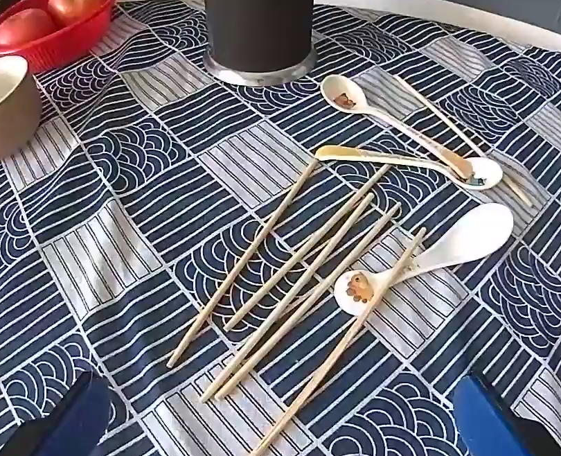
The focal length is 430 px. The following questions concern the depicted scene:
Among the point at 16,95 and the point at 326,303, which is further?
the point at 16,95

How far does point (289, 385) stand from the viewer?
0.240 metres

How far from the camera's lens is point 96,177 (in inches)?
12.96

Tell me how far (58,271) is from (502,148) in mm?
395

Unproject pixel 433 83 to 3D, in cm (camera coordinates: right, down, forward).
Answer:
(16.3, -15.6, 41.7)

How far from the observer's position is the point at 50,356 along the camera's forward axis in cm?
24.3

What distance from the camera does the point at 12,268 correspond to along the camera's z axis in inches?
10.84

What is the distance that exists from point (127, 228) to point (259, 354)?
0.448 ft

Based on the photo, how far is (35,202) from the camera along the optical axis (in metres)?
0.313

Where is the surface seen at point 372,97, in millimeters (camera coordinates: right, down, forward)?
(89, -127, 394)

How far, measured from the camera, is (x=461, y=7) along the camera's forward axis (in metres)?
0.528

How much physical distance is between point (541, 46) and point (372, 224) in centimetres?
45.6

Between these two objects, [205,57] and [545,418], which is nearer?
[545,418]

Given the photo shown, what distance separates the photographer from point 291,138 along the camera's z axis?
35.8 centimetres

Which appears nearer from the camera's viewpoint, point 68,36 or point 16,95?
point 16,95

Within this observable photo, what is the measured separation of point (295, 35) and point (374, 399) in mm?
322

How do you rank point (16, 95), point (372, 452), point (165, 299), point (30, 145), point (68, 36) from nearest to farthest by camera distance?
1. point (372, 452)
2. point (165, 299)
3. point (16, 95)
4. point (30, 145)
5. point (68, 36)

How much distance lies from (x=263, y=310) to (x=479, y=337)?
146 millimetres

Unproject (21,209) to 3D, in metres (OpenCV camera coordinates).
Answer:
(-0.215, -0.018, 0.308)

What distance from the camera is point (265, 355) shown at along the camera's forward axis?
251mm

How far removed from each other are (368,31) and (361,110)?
0.168m

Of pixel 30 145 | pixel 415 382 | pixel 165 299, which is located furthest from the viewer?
pixel 30 145

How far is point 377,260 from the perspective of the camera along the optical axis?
0.290 meters
